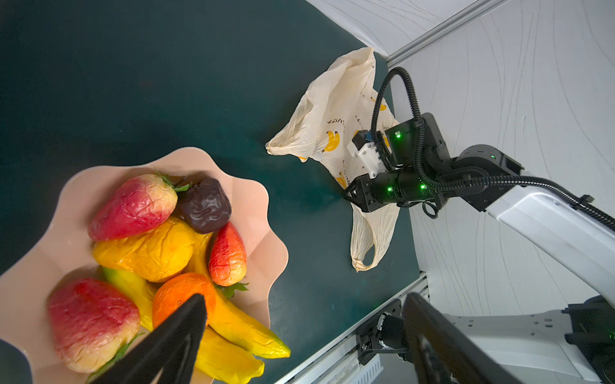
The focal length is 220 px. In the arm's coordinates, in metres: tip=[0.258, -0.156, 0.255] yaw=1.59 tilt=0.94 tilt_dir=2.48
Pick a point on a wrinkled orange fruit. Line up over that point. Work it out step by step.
Wrinkled orange fruit: pixel (186, 284)
Where the gripper would land: (188, 268)
Error right in the picture ≈ -0.004 m
Error up in the picture ≈ -0.012 m
Picture right, in the arm's axes = (cos(yaw), sin(yaw)) = (cos(1.59), sin(1.59)) = (-0.019, 1.000)
Picture up, in the arm's axes = (-sin(yaw), cos(yaw)) = (-1.000, -0.019)
Move = error right × picture right + error up × picture up = -0.004 × (-0.019, 1.000) + (-0.012) × (-1.000, -0.019) = (0.012, -0.004) m
New position = tip + move = (0.258, -0.156) + (0.012, -0.004) = (0.270, -0.160) m
Length of the move = √(0.012² + (-0.004)²) = 0.013 m
Already lined up (within 0.02 m)? 0.013 < 0.02, so yes
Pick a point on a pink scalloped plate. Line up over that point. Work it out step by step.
Pink scalloped plate: pixel (58, 260)
Where the gripper would land: (188, 268)
Error right in the picture ≈ -0.100 m
Error up in the picture ≈ 0.013 m
Picture right, in the arm's axes = (cos(yaw), sin(yaw)) = (cos(1.59), sin(1.59)) = (-0.019, 1.000)
Picture up, in the arm's axes = (-sin(yaw), cos(yaw)) = (-1.000, -0.019)
Move = error right × picture right + error up × picture up = -0.100 × (-0.019, 1.000) + 0.013 × (-1.000, -0.019) = (-0.011, -0.100) m
New position = tip + move = (0.258, -0.156) + (-0.011, -0.100) = (0.247, -0.256) m
Length of the move = √((-0.011)² + (-0.100)²) = 0.101 m
Already lined up (within 0.02 m)? 0.101 ≥ 0.02, so no
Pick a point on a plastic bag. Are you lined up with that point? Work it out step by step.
Plastic bag: pixel (312, 133)
Where the gripper would land: (188, 268)
Error right in the picture ≈ 0.172 m
Error up in the picture ≈ 0.195 m
Picture right, in the arm's axes = (cos(yaw), sin(yaw)) = (cos(1.59), sin(1.59)) = (-0.019, 1.000)
Picture up, in the arm's axes = (-sin(yaw), cos(yaw)) = (-1.000, -0.019)
Move = error right × picture right + error up × picture up = 0.172 × (-0.019, 1.000) + 0.195 × (-1.000, -0.019) = (-0.198, 0.168) m
New position = tip + move = (0.258, -0.156) + (-0.198, 0.168) = (0.060, 0.012) m
Length of the move = √((-0.198)² + 0.168²) = 0.260 m
Lined up (within 0.02 m)? 0.260 ≥ 0.02, so no
